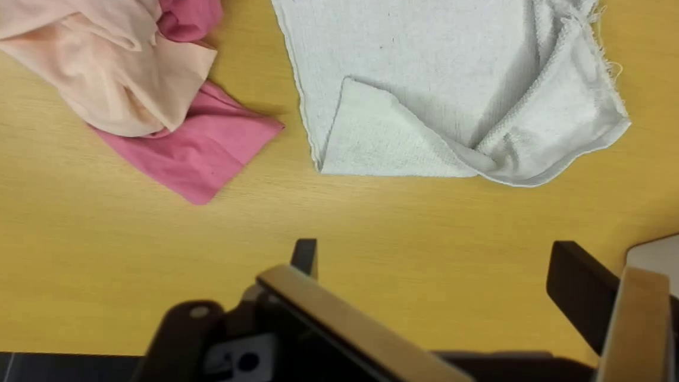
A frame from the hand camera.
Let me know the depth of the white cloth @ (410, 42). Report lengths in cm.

I'd say 48.0 centimeters.

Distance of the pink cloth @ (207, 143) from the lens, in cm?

Around 52.5 centimeters.

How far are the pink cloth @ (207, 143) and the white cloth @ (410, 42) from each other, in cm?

They're about 26.2 centimeters apart.

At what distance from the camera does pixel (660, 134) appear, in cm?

The depth is 56.5 centimeters.

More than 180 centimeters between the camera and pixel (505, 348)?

no

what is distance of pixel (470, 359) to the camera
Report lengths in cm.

Roughly 9.1 centimeters.

